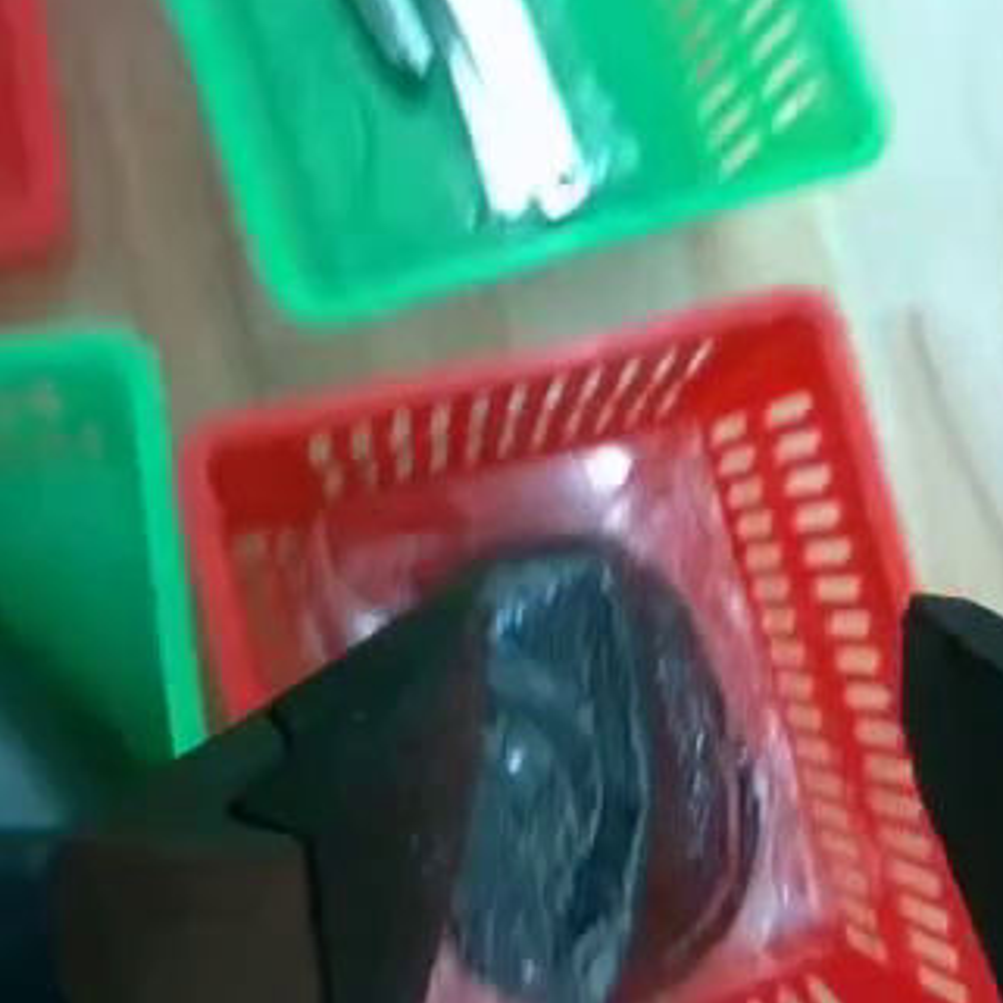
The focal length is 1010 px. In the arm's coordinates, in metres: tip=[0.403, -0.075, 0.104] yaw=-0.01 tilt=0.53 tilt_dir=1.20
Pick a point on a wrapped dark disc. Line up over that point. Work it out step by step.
Wrapped dark disc: pixel (595, 745)
Spot straight below the gripper: (567, 611)
Offset right in the picture ≈ 0.005 m
Offset up in the picture ≈ -0.025 m
Picture right, in the arm's axes = (cos(yaw), sin(yaw)) = (cos(-0.01), sin(-0.01)) = (1.000, -0.010)
Picture up, in the arm's axes = (-sin(yaw), cos(yaw)) = (0.010, 1.000)
Move = offset right × picture right + offset up × picture up = 0.005 × (1.000, -0.010) + (-0.025) × (0.010, 1.000) = (0.005, -0.025) m
Target = tip + move = (0.403, -0.075) + (0.005, -0.025) = (0.408, -0.100) m
Length of the move = √(0.005² + (-0.025)²) = 0.025 m
Lined up before the move (within 0.02 m)? 0.025 ≥ 0.02, so no
